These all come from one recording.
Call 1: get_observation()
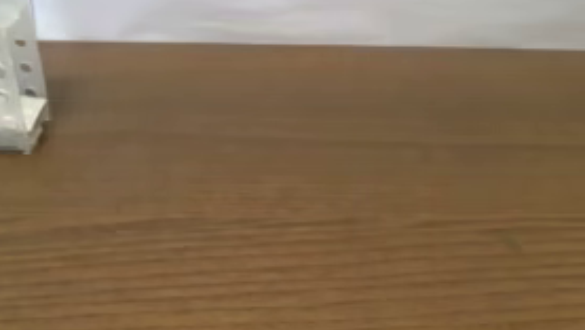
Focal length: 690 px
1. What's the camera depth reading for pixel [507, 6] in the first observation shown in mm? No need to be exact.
Roughly 614 millimetres.
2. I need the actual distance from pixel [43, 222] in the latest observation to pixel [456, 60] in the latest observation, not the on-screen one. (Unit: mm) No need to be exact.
Roughly 375 millimetres.
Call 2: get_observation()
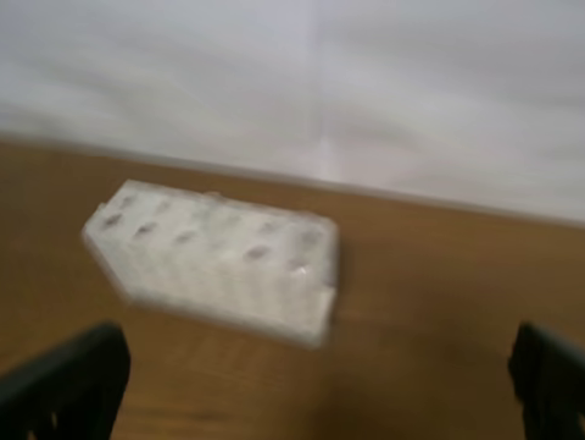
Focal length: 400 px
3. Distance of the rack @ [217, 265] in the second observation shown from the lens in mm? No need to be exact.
Roughly 284 millimetres.
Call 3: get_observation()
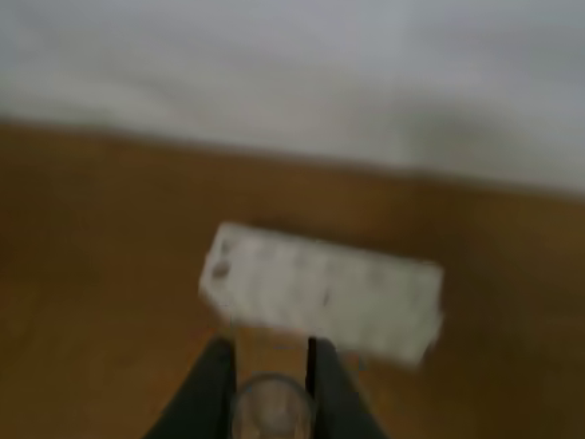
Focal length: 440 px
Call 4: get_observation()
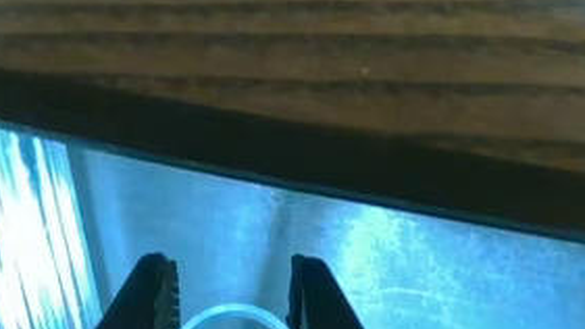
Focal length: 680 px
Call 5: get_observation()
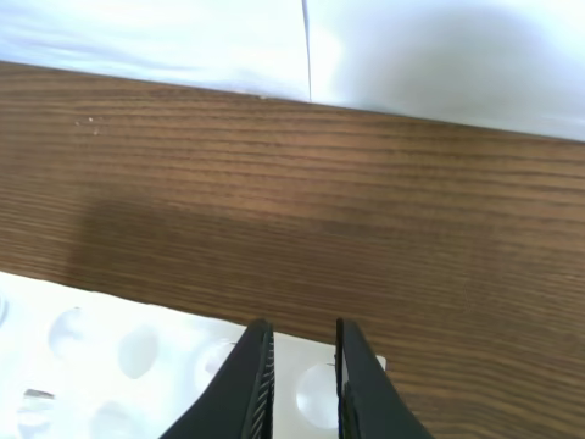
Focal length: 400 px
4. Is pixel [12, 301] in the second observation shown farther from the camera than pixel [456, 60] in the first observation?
No.
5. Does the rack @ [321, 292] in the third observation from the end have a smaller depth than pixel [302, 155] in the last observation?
No.
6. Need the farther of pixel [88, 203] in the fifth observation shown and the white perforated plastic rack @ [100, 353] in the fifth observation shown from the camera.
Pixel [88, 203] in the fifth observation shown.
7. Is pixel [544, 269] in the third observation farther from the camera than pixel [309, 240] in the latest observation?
Yes.
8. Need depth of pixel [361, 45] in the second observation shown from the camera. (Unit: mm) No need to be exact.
Roughly 341 millimetres.
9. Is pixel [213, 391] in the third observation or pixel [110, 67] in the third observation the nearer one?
Pixel [213, 391] in the third observation.
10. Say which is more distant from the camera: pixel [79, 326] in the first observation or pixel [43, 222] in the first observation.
Pixel [43, 222] in the first observation.
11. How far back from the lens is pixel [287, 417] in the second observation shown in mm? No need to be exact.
Roughly 285 millimetres.
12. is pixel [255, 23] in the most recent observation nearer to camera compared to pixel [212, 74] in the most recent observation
Yes.
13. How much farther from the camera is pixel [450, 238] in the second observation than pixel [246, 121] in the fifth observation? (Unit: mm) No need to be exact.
128 millimetres.
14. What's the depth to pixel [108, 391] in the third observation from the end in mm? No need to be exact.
Roughly 404 millimetres.
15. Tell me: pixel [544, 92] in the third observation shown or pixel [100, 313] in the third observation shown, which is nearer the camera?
Pixel [544, 92] in the third observation shown.
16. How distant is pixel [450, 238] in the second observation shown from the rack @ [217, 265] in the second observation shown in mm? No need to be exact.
Roughly 238 millimetres.
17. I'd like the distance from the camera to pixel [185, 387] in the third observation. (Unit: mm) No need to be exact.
Roughly 78 millimetres.
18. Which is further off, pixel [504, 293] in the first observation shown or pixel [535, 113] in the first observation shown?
Pixel [535, 113] in the first observation shown.
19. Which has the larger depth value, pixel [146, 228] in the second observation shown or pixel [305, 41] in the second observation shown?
Pixel [305, 41] in the second observation shown.
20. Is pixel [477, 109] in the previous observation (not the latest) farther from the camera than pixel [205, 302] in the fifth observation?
No.
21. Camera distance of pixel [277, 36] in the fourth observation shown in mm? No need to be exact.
Roughly 138 millimetres.
